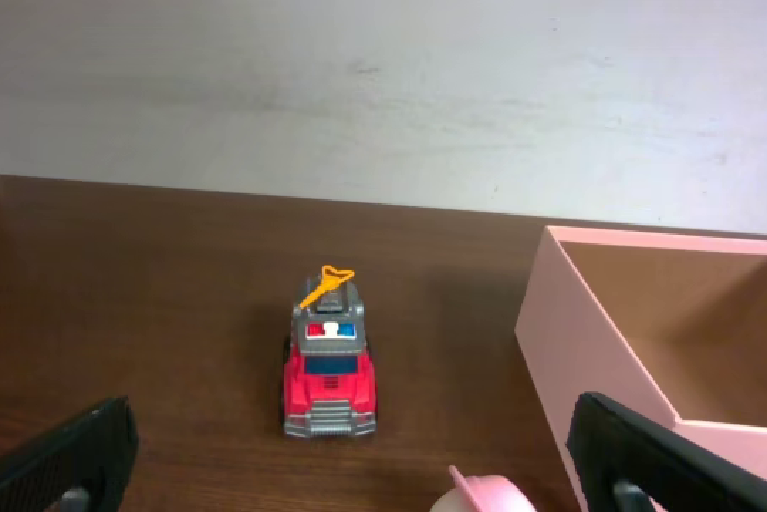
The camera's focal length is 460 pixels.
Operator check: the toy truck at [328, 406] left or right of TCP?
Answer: left
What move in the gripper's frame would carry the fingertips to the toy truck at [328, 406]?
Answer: left 17 mm, down 130 mm, forward 139 mm
